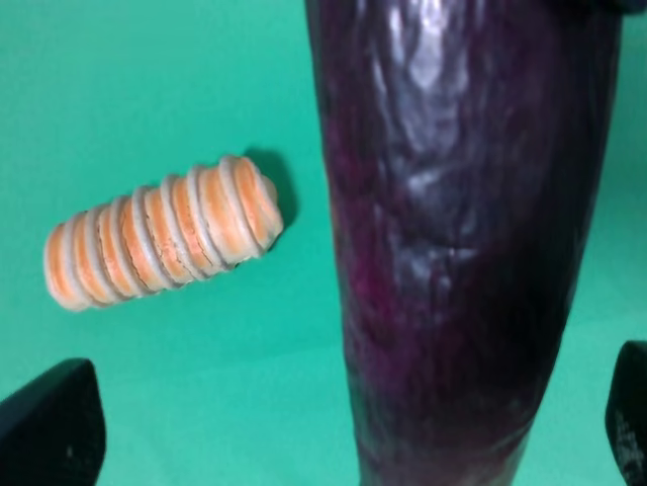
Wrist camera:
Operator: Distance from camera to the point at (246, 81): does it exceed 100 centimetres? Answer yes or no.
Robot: No.
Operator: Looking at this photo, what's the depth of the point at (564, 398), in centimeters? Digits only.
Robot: 31.5
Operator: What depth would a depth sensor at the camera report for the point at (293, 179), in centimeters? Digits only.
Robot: 37.9
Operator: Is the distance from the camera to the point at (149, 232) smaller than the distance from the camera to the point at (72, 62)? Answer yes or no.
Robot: Yes.
